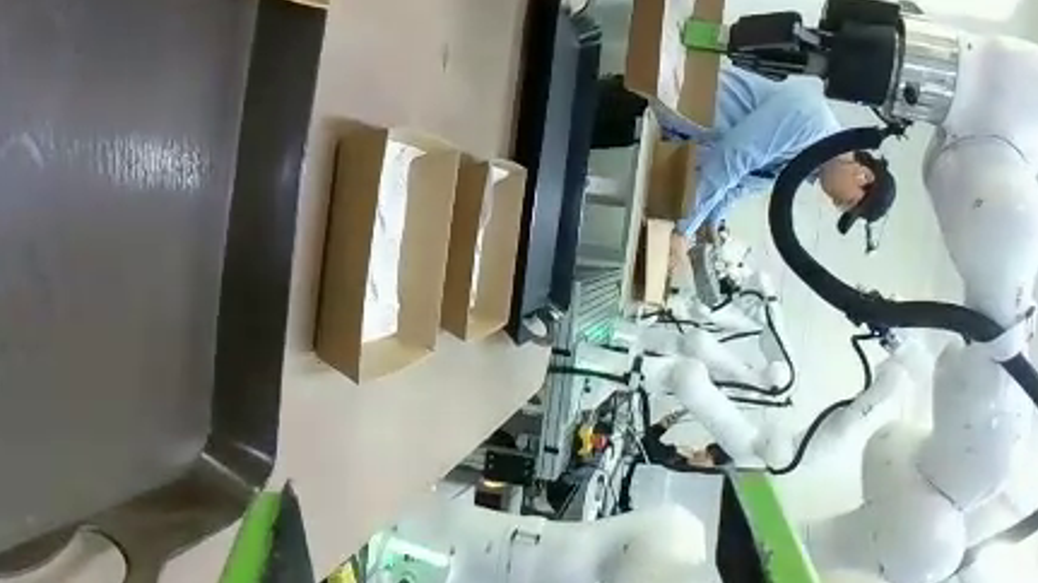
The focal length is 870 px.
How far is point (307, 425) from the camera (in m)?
0.491
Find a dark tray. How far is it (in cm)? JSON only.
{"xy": [46, 121], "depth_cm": 25.7}
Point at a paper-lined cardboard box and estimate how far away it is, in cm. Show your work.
Position in the image: (437, 205)
Edge pixels: (370, 378), (400, 132)
Size in the image = sqrt((400 - 370)^2 + (378 - 132)^2) = 248 px
Real size ≈ 15.8 cm
Depth = focal length * real size / size in the image = 870 * 15.8 / 248 = 55.4 cm
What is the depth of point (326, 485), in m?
0.525
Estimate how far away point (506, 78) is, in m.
0.830
